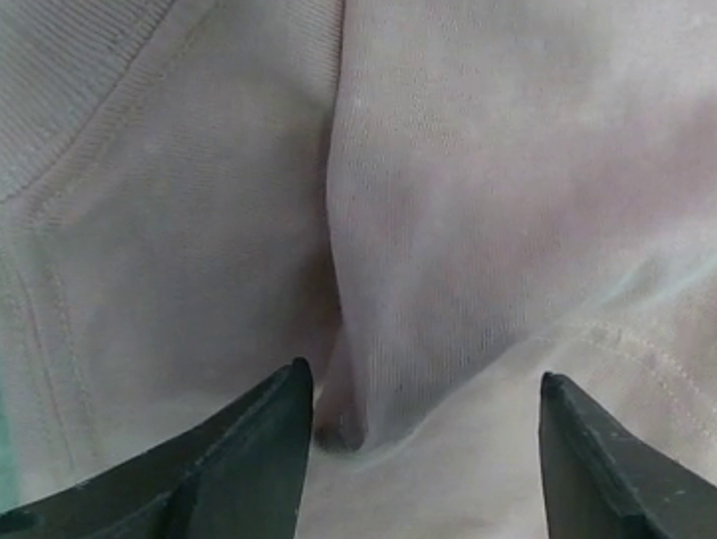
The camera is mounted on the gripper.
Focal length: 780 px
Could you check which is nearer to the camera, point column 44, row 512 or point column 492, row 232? Point column 44, row 512 is nearer the lens.
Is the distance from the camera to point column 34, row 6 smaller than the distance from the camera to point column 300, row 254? Yes.
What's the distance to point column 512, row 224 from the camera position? Somewhere near 0.151 metres.
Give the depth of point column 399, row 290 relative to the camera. It's 0.149 metres away.
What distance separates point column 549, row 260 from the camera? That's 0.154 metres.
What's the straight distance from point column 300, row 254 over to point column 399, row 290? roughly 0.021 metres
